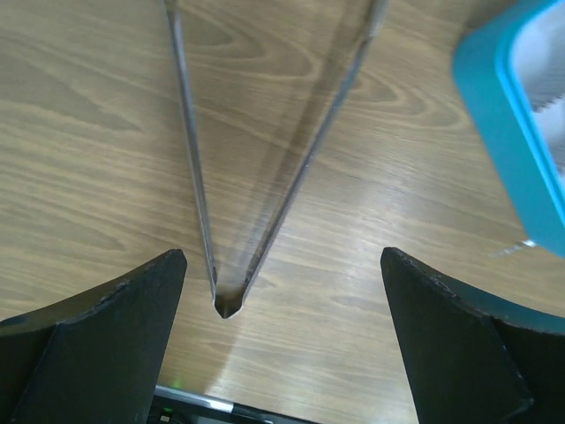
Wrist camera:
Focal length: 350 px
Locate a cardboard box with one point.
not in this picture

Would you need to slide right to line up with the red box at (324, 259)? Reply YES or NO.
not in frame

